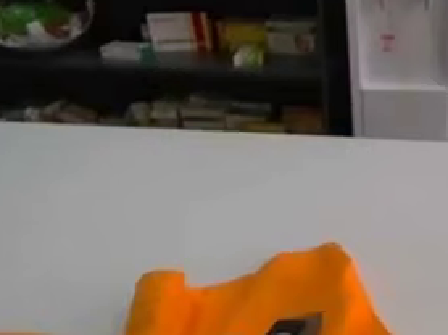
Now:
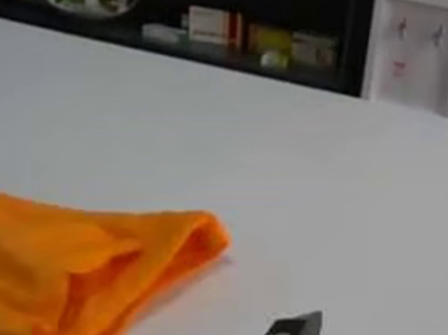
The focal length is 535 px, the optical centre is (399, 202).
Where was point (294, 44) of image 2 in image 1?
[269, 34]
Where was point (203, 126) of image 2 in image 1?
[35, 252]
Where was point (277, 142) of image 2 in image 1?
[150, 259]
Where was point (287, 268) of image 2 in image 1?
out of view
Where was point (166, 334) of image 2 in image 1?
out of view
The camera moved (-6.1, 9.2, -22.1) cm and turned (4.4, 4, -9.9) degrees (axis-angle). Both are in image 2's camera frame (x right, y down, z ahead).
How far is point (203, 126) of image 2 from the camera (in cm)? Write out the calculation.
Match in image 1: (35, 252)
Lens distortion: small
Corrected for the turn = (35, 252) rotated by (-4.4, -4, 9.9) degrees = (-32, 227)
Parallax in x = -32 - 203 = -235 px
Pixels from centre = -32 - 399 = -431 px
Depth = (focal length * move right - pixels from centre * move ahead) / parallax = (535 * (-6.1) - (-431) * (-22.1)) / (-235) = (-3263.5 - 9525.1) / (-235) = -12788.6 / (-235) = 54.4 cm
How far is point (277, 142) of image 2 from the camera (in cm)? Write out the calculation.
Match in image 1: (150, 259)
Lens distortion: small
Corrected for the turn = (150, 259) rotated by (-4.4, -4, 9.9) degrees = (91, 254)
Parallax in x = 91 - 277 = -186 px
Pixels from centre = 91 - 399 = -308 px
Depth = (focal length * move right - pixels from centre * move ahead) / parallax = (535 * (-6.1) - (-308) * (-22.1)) / (-186) = (-3263.5 - 6806.8) / (-186) = -10070.3 / (-186) = 54.1 cm
